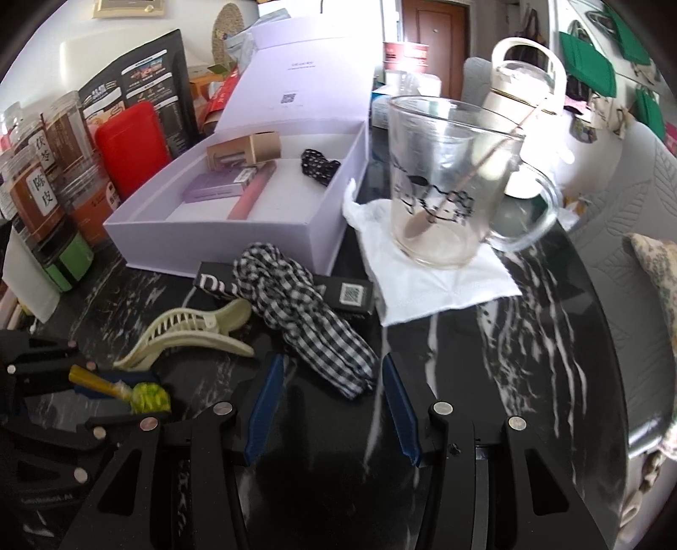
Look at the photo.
Query: After mirroring the image top-to-bottom, is the red container seen at (132, 144) on the left or right side?
Result: left
Query: After a horizontal flip (left swapped with right), which half of the image would the part of the red container seen at (132, 144) be in, left or right?
Result: right
